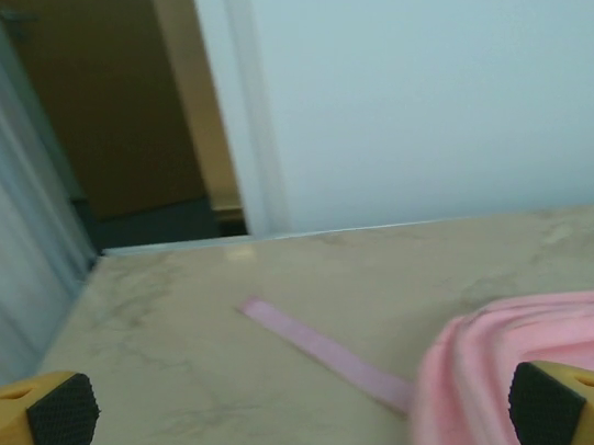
[INFO] pink strap pixel: 321,353
